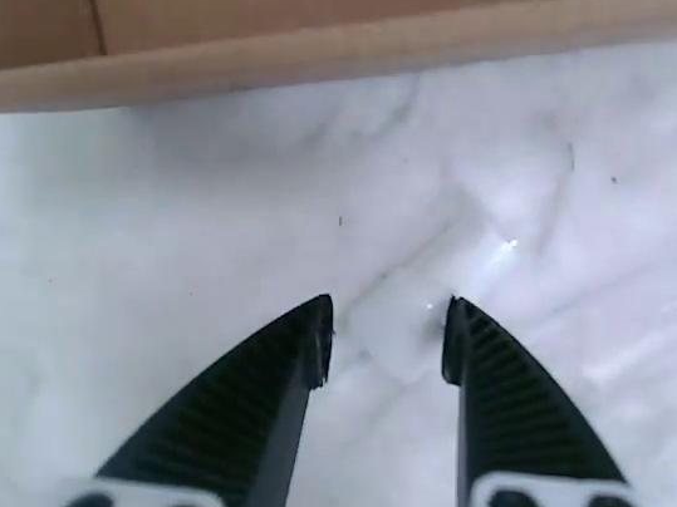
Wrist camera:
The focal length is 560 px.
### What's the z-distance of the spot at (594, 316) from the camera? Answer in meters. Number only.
0.134

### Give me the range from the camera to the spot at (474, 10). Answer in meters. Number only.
0.084

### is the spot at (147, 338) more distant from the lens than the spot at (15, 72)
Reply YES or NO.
YES.

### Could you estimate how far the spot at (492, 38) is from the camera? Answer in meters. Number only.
0.084

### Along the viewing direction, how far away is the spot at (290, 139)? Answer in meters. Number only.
0.146

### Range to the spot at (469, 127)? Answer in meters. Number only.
0.134

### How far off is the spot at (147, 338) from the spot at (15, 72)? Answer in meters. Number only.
0.085

